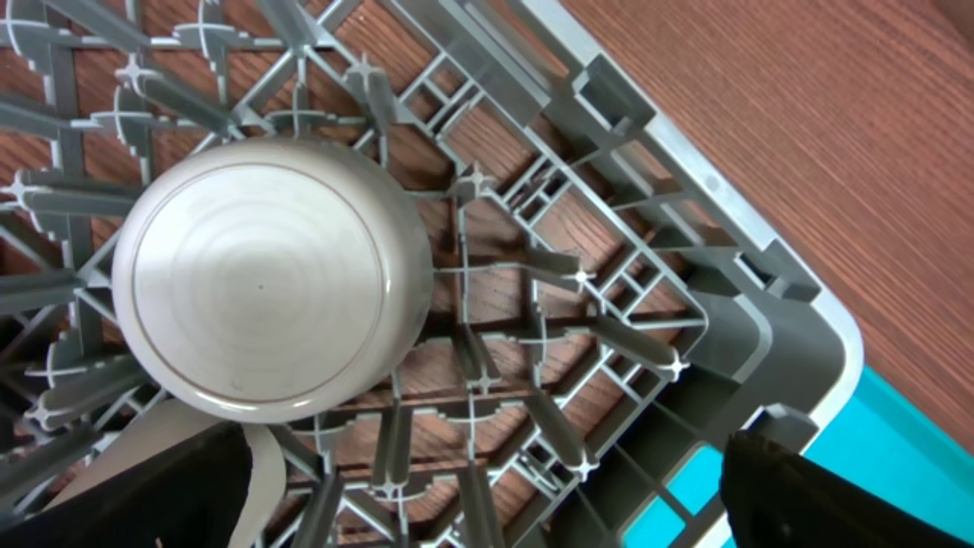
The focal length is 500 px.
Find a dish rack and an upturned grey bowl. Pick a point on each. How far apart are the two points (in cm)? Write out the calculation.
Dish rack: at (655, 350), depth ≈ 20.0 cm
Upturned grey bowl: at (267, 274), depth ≈ 16.5 cm
Offset in the image plane ≈ 14.5 cm
Depth offset = 20.0 - 16.5 = 3.5 cm
Total distance = √(offset in the image plane² + depth offset²) = √(14.5² + 3.5²) = 14.9 cm
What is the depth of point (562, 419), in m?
0.226
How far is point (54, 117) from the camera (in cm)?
21.8
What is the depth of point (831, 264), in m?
0.303
